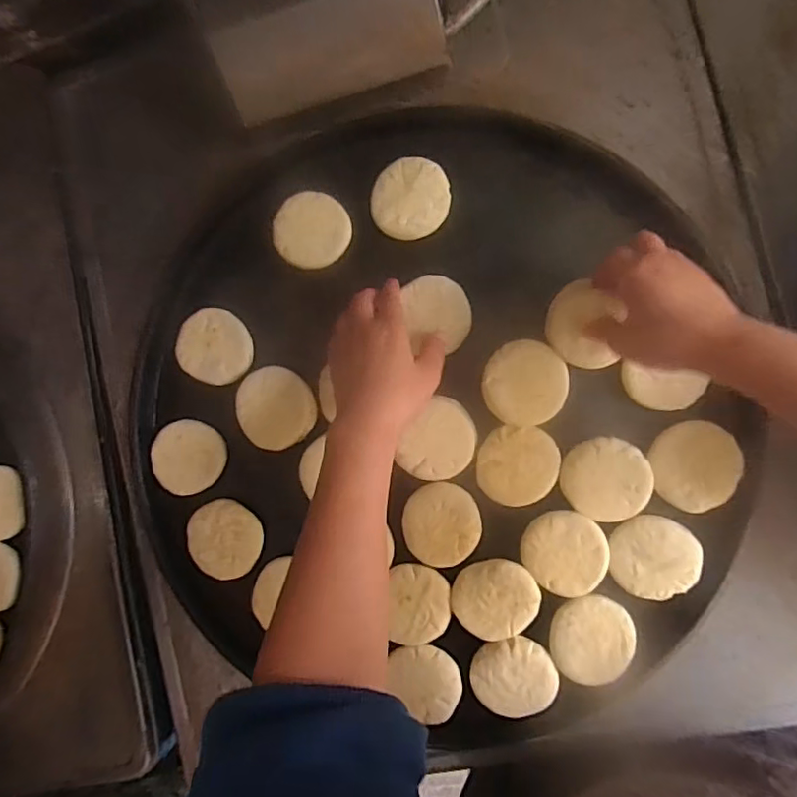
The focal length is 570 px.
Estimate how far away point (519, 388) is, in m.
0.47
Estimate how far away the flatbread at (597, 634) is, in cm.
47.0
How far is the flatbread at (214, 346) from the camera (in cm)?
53.5
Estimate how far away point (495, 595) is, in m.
0.48
